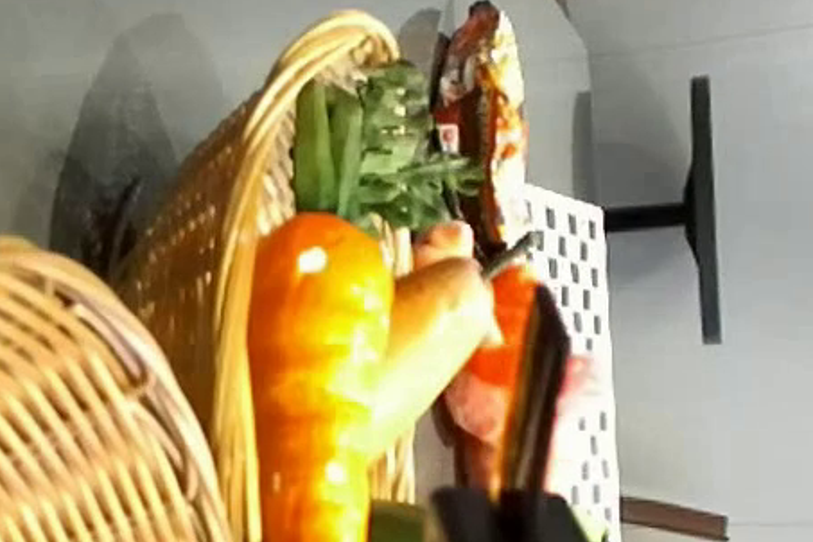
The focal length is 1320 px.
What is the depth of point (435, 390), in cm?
34.9
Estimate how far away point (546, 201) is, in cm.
99.1
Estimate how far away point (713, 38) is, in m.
3.167
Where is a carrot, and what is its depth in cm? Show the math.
Position in the image: (322, 277)
Opposite edges: (256, 423), (367, 432)
Span in the image = √((367 − 256)² + (432 − 423)²) = 111 px
Real span ≈ 2.7 cm
Distance = focal length × real span ÷ span in the image = 1320 × 2.7 ÷ 111 = 32.1 cm
